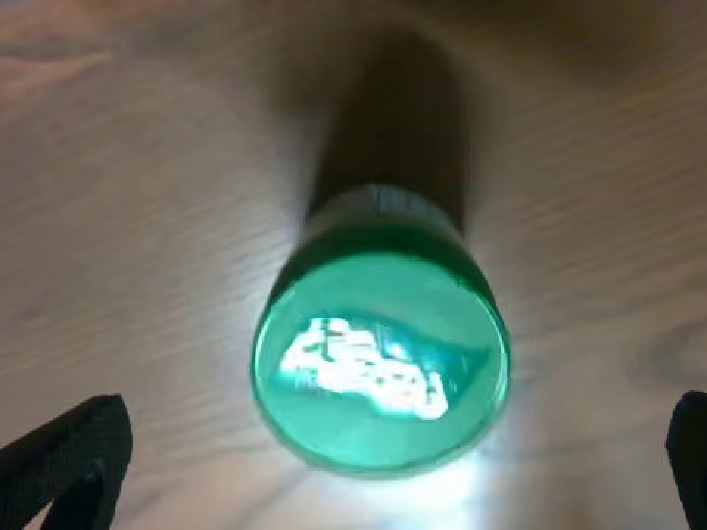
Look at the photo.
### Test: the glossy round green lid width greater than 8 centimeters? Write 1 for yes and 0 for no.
0

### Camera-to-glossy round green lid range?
From where the picture was taken, the glossy round green lid is about 11.8 centimeters away.

